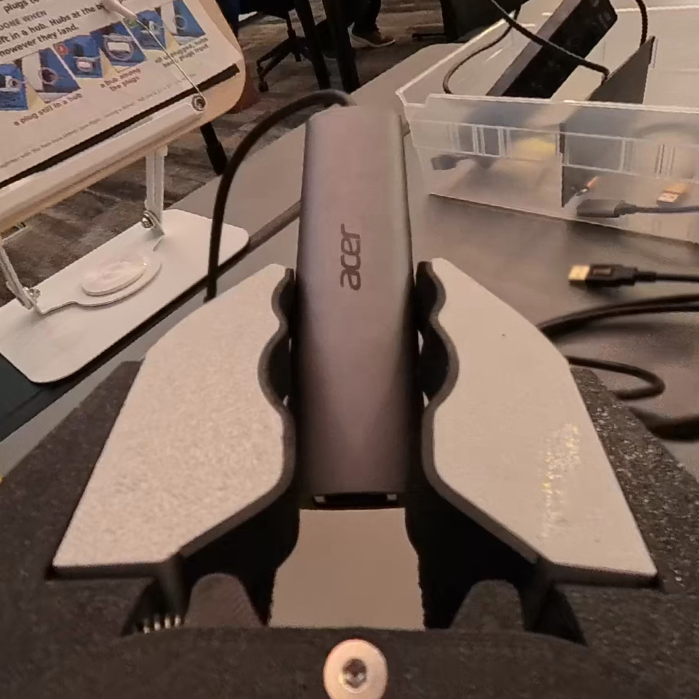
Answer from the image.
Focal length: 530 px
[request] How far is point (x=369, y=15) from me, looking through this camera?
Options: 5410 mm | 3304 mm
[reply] 3304 mm
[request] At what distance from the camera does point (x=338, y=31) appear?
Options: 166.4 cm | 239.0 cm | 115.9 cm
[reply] 239.0 cm
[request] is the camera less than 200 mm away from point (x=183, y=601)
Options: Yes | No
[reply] Yes
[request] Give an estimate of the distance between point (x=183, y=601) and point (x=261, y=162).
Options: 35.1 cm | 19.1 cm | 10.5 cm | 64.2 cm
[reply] 64.2 cm
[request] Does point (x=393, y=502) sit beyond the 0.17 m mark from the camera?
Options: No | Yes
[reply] No
